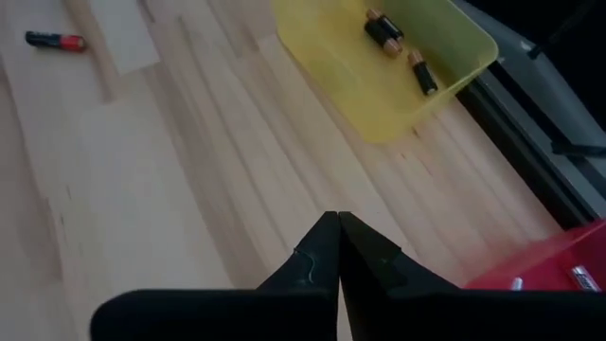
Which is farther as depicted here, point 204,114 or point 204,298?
point 204,114

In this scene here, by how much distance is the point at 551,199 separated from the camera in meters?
0.272

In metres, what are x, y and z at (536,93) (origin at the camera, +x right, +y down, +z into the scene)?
(1.059, -0.366, 1.396)

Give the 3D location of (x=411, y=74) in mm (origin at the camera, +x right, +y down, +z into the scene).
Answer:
(110, -103, 320)

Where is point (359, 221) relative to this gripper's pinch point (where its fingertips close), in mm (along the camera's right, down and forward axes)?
(6, -3, -14)

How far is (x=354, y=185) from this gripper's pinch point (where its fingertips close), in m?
0.169

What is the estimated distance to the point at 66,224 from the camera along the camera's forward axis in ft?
0.809

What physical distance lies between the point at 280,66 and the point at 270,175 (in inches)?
4.71

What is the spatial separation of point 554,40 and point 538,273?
1.574 meters

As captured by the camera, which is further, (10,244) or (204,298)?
(10,244)

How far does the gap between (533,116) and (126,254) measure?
64.24 inches

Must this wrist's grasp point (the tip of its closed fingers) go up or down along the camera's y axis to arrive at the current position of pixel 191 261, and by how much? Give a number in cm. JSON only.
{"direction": "down", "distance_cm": 5.2}

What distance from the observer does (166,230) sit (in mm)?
250

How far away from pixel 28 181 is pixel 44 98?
8.2cm

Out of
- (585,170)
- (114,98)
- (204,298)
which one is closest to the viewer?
(204,298)

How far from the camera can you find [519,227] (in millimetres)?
270

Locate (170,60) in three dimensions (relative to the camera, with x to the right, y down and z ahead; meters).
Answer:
(-0.137, -0.114, 0.309)

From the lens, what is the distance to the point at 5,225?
243 mm

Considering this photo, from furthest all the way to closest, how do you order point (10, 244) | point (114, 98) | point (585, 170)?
point (585, 170)
point (114, 98)
point (10, 244)

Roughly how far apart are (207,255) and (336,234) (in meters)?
0.190

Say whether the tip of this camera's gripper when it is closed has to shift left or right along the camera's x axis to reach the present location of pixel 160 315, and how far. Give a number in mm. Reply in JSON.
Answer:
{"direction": "left", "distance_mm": 27}

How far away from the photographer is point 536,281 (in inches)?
9.95

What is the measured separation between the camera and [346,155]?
284 mm

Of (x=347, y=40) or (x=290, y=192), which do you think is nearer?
(x=290, y=192)

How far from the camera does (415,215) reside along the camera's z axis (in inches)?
10.55

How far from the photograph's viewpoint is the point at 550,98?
138.9cm

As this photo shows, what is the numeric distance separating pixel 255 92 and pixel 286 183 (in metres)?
0.099
